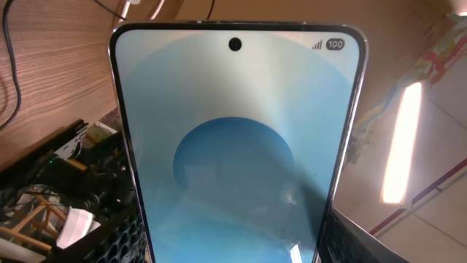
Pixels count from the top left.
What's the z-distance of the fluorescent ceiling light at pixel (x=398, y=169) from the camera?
The fluorescent ceiling light at pixel (x=398, y=169) sits about 202.6 centimeters away.
